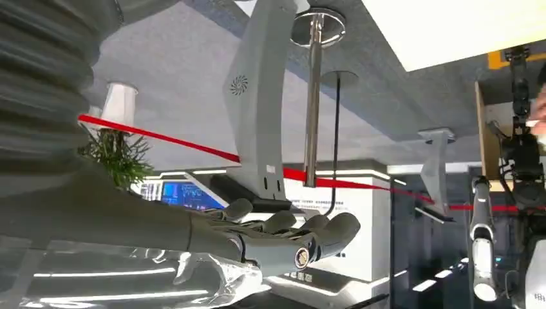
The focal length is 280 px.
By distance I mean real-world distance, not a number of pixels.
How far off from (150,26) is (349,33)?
3.894 ft

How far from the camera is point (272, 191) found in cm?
112.0

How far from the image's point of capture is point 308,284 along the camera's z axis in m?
5.065

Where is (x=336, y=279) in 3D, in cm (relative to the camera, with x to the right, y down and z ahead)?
(110.5, 215.8, 487.8)

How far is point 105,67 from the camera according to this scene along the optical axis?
7.245ft

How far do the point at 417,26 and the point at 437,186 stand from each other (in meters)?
3.234

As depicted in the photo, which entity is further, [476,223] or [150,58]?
[150,58]

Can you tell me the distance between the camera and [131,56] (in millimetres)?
2036

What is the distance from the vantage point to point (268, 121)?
1179mm

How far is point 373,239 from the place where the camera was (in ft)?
16.141

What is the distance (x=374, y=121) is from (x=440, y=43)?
2818 millimetres

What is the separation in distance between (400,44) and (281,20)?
97.1 cm

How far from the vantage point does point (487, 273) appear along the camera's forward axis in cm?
142.0

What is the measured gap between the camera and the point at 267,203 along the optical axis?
3.412 feet

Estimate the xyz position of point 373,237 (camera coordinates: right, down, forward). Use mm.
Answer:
(1768, 1436, 4930)

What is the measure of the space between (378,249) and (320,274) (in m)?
1.144

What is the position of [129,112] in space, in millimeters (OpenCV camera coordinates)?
(-1367, -414, 2635)

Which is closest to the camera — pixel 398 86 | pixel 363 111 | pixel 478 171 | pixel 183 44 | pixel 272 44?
pixel 272 44

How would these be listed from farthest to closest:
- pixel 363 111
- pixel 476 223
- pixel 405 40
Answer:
pixel 363 111 > pixel 476 223 > pixel 405 40

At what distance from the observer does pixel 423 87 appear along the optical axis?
7.359 feet

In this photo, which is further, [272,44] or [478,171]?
[478,171]

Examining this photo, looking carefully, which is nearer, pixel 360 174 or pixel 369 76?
pixel 369 76

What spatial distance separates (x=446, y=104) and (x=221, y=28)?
2118 mm
